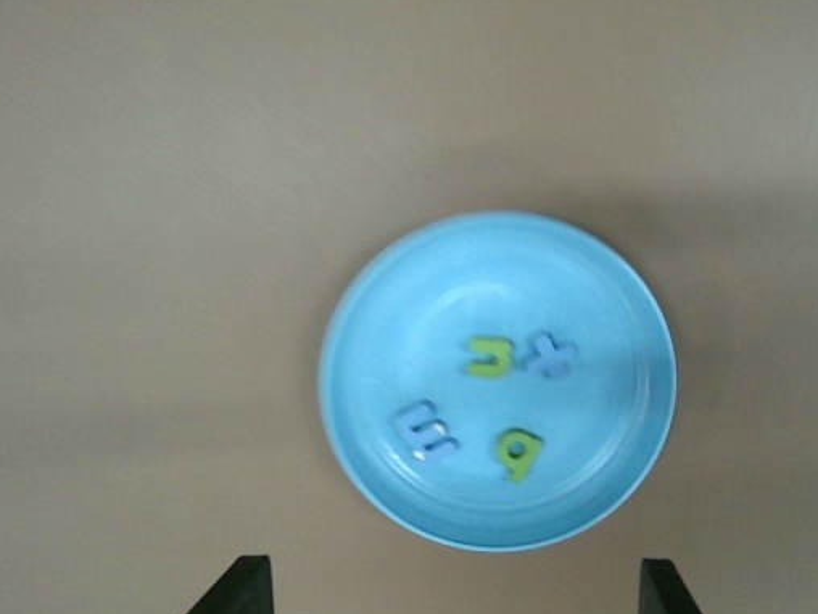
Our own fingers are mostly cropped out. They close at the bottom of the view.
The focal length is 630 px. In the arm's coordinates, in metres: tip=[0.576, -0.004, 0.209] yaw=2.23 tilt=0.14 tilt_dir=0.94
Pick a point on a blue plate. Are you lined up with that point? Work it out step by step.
Blue plate: pixel (498, 371)
Going straight down, the gripper lands at: (462, 383)
Offset right in the picture ≈ 0.020 m
Offset up in the picture ≈ 0.008 m
Picture right, in the arm's axes = (cos(yaw), sin(yaw)) = (cos(2.23), sin(2.23)) = (-0.612, 0.790)
Picture up, in the arm's axes = (-sin(yaw), cos(yaw)) = (-0.790, -0.612)
Move = offset right · picture right + offset up · picture up = 0.020 · (-0.612, 0.790) + 0.008 · (-0.790, -0.612) = (-0.019, 0.011) m
Target = tip + move = (0.576, -0.004) + (-0.019, 0.011) = (0.557, 0.007) m
Distance to move = √((-0.019)² + 0.011²) = 0.022 m
Lined up (within 0.02 m)? 0.022 ≥ 0.02, so no
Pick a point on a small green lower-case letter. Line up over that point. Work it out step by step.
Small green lower-case letter: pixel (519, 447)
Going straight down, the gripper lands at: (462, 383)
Offset right in the picture ≈ 0.034 m
Offset up in the picture ≈ -0.041 m
Picture right, in the arm's axes = (cos(yaw), sin(yaw)) = (cos(2.23), sin(2.23)) = (-0.612, 0.790)
Picture up, in the arm's axes = (-sin(yaw), cos(yaw)) = (-0.790, -0.612)
Move = offset right · picture right + offset up · picture up = 0.034 · (-0.612, 0.790) + (-0.041) · (-0.790, -0.612) = (0.012, 0.052) m
Target = tip + move = (0.576, -0.004) + (0.012, 0.052) = (0.588, 0.048) m
Distance to move = √(0.012² + 0.052²) = 0.053 m
Lined up before moving (within 0.02 m)? 0.053 ≥ 0.02, so no
